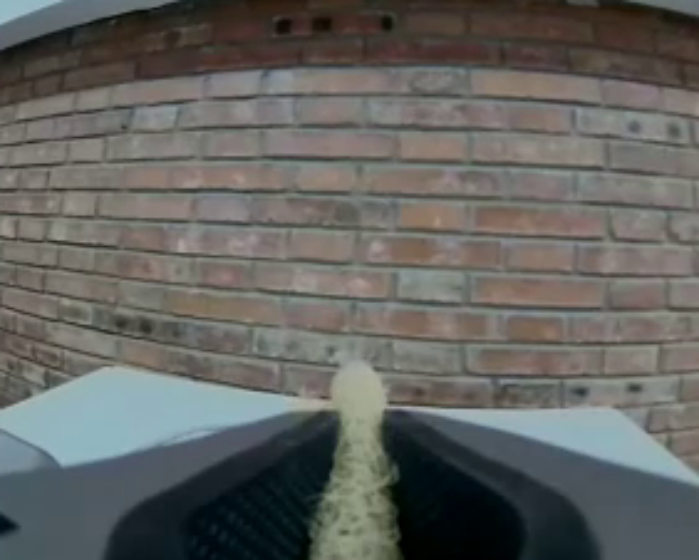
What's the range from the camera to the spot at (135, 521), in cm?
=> ~5.1 centimetres
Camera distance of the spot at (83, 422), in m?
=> ~0.402 metres
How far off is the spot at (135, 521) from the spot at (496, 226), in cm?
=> ~60.9 centimetres
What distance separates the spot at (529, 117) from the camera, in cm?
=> ~55.2 centimetres
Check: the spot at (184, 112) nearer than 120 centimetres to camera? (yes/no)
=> yes
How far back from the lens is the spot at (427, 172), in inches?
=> ~23.2 inches
